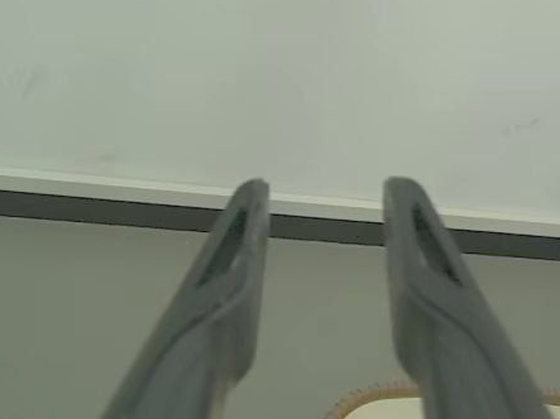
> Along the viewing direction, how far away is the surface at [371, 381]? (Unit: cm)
66.3 cm
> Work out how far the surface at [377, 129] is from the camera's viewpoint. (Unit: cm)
72.8 cm
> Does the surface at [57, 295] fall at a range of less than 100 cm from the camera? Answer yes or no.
yes
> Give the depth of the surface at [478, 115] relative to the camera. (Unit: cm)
72.3 cm
